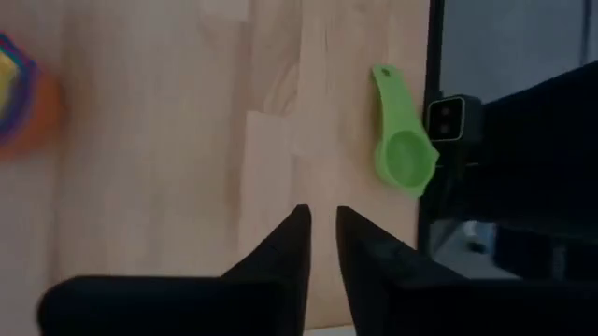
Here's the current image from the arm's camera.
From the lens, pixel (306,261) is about 8 centimetres away.
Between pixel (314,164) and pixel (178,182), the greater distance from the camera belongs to pixel (314,164).
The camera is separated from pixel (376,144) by 31 centimetres.
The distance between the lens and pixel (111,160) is 23 centimetres.
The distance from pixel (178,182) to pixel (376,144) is 19 centimetres.
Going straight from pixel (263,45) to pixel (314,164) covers 12 centimetres.
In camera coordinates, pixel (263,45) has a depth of 27 centimetres.
